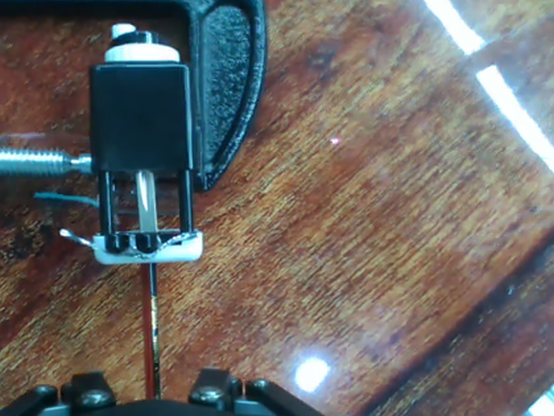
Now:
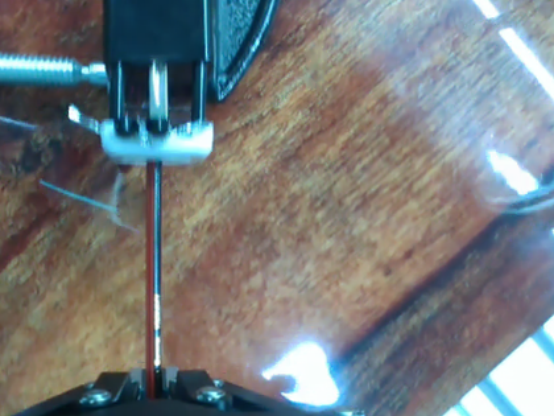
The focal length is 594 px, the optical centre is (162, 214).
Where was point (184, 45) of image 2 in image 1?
[168, 156]
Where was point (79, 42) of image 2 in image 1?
[69, 130]
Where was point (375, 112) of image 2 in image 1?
[358, 198]
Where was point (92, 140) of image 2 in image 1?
[83, 227]
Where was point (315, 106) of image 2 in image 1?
[300, 191]
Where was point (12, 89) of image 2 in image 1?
[4, 177]
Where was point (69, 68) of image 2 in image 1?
[59, 159]
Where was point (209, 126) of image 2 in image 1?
[197, 235]
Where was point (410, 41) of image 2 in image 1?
[393, 126]
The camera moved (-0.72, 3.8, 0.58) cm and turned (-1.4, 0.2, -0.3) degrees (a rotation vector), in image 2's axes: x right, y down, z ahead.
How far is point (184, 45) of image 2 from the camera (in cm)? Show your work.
Same point in image 1: (168, 156)
Lens distortion: small
With the camera's turn undone = (168, 156) rotated by (1.4, -0.2, 0.3) degrees = (166, 141)
Shift in y = 141 - 45 = 96 px
Pixels from centre = 141 - 214 = -73 px
Depth = (focal length * move down - pixels from centre * move ahead) / shift = (594 * 3.8 - (-73) * 0.58) / 96 = (2257.2 - (-42.34)) / 96 = 2299.54 / 96 = 24.0 cm
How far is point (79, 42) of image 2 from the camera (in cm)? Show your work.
Same point in image 1: (69, 130)
Lens distortion: small
With the camera's turn undone = (69, 130) rotated by (1.4, -0.2, 0.3) degrees = (67, 115)
Shift in y = 115 - 42 = 73 px
Pixels from centre = 115 - 214 = -99 px
Depth = (focal length * move down - pixels from centre * move ahead) / shift = (594 * 3.8 - (-99) * 0.58) / 73 = (2257.2 - (-57.42)) / 73 = 2314.62 / 73 = 31.7 cm
